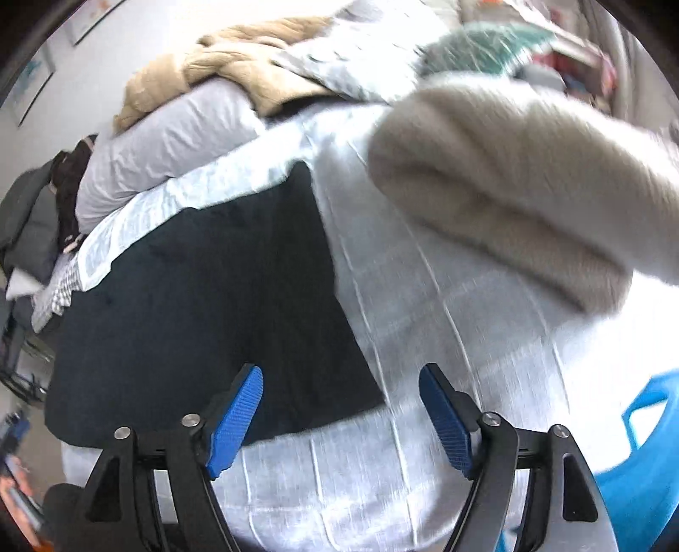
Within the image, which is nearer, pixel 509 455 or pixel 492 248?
pixel 509 455

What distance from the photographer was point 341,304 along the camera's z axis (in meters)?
0.248

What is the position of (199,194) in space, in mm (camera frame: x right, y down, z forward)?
(-317, -191, 515)

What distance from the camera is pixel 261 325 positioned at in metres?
0.243

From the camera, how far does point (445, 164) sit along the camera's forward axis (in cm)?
16.6

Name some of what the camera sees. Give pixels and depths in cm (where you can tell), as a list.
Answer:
- cream fluffy blanket (510, 187): 13.4 cm
- blue basket (637, 459)

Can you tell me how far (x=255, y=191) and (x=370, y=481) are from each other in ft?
1.218

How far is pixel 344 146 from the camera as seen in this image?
41.1cm

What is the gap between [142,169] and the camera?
0.545m

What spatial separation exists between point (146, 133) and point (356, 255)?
70.0 centimetres

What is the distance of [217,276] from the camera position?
276mm

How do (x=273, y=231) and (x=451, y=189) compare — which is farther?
(x=273, y=231)

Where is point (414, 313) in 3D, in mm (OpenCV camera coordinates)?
(63, 32, 214)

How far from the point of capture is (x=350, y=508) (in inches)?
5.51

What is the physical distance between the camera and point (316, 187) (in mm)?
391

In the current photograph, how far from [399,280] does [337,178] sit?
0.680 feet

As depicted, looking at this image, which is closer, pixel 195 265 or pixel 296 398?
pixel 296 398

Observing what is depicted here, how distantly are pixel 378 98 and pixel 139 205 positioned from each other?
2.268ft
